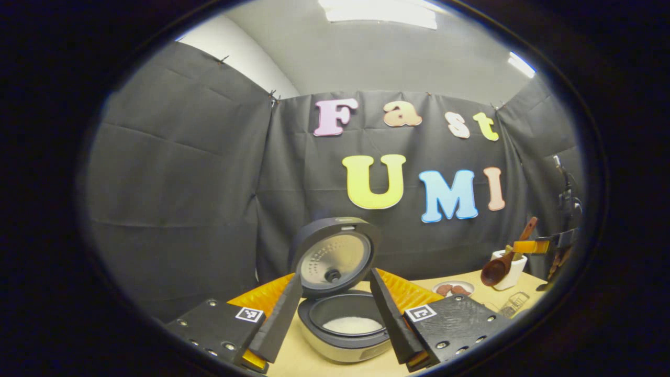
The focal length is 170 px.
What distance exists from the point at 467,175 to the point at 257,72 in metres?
2.710

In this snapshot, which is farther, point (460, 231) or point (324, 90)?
point (324, 90)

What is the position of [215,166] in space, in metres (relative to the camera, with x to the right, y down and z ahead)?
(-0.646, -0.148, 0.744)

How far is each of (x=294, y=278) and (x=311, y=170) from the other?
91.2cm

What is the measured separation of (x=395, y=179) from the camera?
0.885m

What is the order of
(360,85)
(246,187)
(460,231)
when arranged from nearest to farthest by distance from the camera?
(460,231), (246,187), (360,85)

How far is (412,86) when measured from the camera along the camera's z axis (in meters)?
2.259

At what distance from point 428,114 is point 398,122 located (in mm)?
269

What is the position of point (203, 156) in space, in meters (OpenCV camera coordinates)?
(-0.680, -0.200, 0.665)

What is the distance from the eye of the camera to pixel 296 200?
98.6 cm

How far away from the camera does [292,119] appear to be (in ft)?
3.754

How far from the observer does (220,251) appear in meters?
0.691

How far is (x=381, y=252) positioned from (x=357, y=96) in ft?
4.076

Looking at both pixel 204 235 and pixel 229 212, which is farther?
pixel 229 212

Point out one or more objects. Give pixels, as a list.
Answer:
- white chopstick holder (515, 264)
- rice cooker (343, 335)

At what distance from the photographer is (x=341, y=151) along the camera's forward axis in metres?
1.008

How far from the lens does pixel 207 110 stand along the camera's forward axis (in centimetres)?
64.3

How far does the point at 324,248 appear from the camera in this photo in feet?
1.217
